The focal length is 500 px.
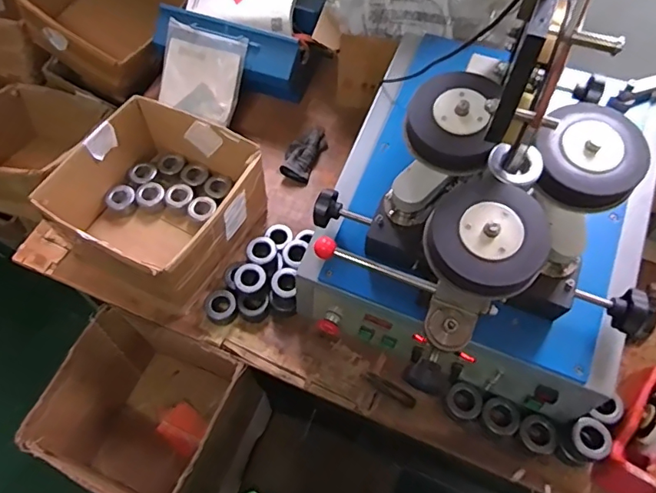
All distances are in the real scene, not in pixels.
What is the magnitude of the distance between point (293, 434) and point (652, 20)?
1.261m

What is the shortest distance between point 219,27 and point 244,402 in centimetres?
81.8

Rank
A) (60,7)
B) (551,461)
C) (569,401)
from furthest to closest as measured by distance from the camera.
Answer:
1. (60,7)
2. (551,461)
3. (569,401)

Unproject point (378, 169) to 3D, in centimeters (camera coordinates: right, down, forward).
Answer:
(8.7, -13.5, 87.6)

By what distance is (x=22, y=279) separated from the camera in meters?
1.660

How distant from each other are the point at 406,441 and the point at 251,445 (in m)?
0.425

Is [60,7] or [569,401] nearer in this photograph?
[569,401]

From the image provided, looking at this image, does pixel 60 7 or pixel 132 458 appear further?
pixel 60 7

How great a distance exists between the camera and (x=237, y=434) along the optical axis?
1.101 meters

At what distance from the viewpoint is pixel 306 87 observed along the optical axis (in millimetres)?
1271

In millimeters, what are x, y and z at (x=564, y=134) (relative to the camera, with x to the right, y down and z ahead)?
(291, -138, 631)

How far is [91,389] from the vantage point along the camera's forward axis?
103.5 centimetres

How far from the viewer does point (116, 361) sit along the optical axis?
1.087m

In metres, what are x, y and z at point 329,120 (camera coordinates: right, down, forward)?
(0.003, -0.312, 1.228)

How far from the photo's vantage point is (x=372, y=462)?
1361 mm

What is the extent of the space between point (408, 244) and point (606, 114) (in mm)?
304

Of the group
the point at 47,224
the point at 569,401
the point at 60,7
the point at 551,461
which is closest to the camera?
the point at 569,401

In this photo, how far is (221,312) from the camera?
931mm

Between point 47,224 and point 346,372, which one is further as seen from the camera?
point 47,224

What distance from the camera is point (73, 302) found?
1681 mm

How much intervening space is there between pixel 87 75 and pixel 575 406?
1.296m

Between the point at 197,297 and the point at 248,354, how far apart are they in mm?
150

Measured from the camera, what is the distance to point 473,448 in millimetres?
864
